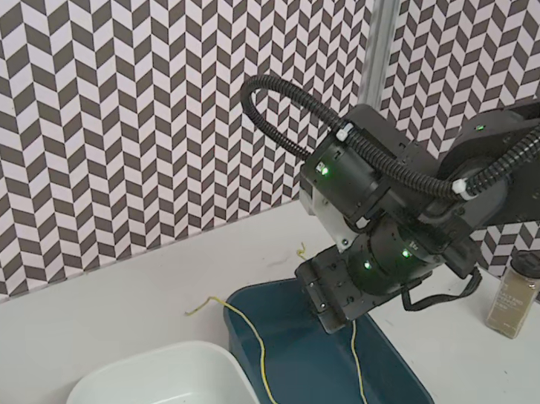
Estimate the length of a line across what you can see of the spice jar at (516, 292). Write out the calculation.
Actual size ≈ 11.7 cm
Edges: (497, 331), (536, 252)
Size in the image = √((536 - 497)² + (331 - 252)²) = 88 px
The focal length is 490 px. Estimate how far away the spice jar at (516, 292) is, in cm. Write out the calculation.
Distance from the camera = focal length · actual size / size in the image = 490 · 11.7 / 88 = 65.1 cm
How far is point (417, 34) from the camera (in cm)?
82.2
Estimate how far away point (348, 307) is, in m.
0.44
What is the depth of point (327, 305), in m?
0.45
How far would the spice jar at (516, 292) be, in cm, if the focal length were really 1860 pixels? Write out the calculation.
Distance from the camera = focal length · actual size / size in the image = 1860 · 11.7 / 88 = 247.3 cm
